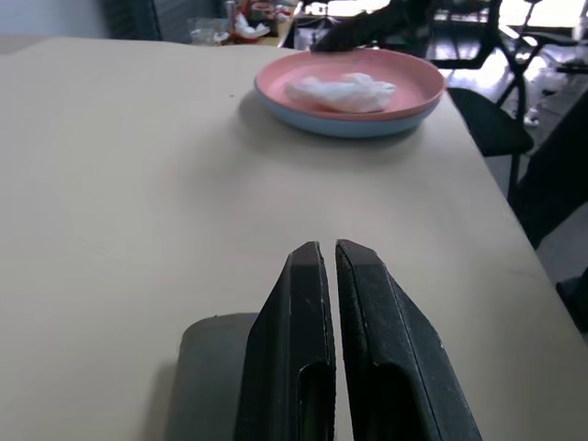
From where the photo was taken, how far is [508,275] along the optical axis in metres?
0.210

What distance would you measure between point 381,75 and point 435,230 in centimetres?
23.8

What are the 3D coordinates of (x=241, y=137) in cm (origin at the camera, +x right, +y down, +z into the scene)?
(-4.7, -7.7, 32.6)

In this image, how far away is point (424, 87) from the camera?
37.2 centimetres

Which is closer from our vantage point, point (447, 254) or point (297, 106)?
point (447, 254)

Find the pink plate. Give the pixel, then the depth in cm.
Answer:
(322,68), 42.2 cm

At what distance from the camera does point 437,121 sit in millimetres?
348

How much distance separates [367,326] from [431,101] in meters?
0.306

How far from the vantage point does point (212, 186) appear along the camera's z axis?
0.892 ft

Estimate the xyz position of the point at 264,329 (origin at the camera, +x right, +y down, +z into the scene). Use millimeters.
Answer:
(-6, 20, 67)

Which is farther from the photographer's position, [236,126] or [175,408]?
[236,126]

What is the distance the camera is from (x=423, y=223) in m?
0.242

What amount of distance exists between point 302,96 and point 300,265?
0.305 m

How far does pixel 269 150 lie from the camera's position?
0.310 m

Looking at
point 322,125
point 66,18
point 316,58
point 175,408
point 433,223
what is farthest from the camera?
point 66,18

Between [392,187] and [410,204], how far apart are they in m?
0.022

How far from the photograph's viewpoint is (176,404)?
0.132 metres

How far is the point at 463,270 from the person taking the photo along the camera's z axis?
21.2 cm
